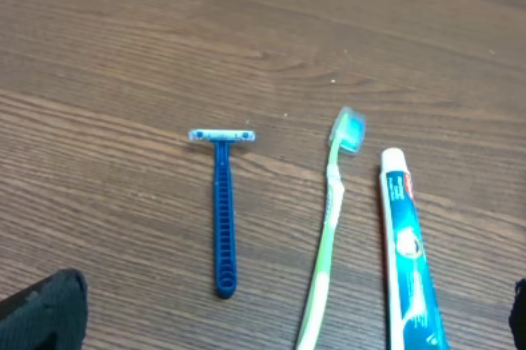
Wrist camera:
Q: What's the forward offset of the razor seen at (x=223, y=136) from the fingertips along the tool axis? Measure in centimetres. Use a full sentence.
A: The razor seen at (x=223, y=136) lies ahead of the gripper tips, along the gripper axis, by 19.2 cm.
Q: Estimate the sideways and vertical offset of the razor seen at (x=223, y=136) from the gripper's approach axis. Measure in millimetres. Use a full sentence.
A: The alignment correction needed for the razor seen at (x=223, y=136) in the gripper frame is 53 mm left and 55 mm down.
